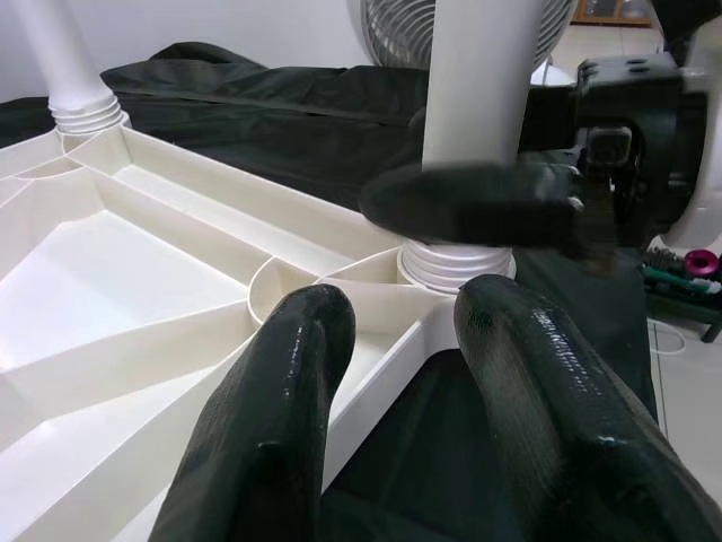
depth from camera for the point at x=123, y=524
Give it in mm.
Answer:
Somewhere near 153 mm.
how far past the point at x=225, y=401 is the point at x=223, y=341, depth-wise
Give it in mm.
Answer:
Something like 147 mm.
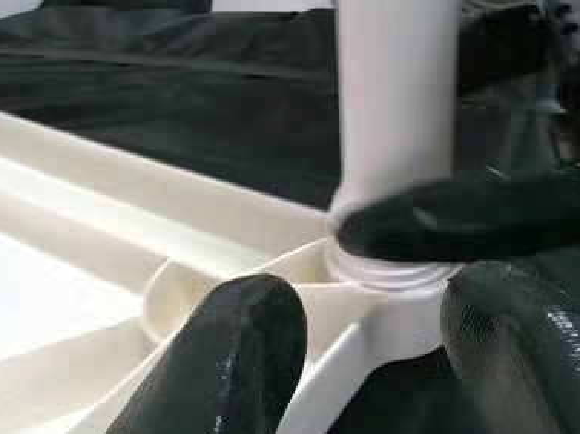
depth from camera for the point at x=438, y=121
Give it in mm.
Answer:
Somewhere near 192 mm.
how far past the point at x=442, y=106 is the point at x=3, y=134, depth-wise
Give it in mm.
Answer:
Something like 171 mm.
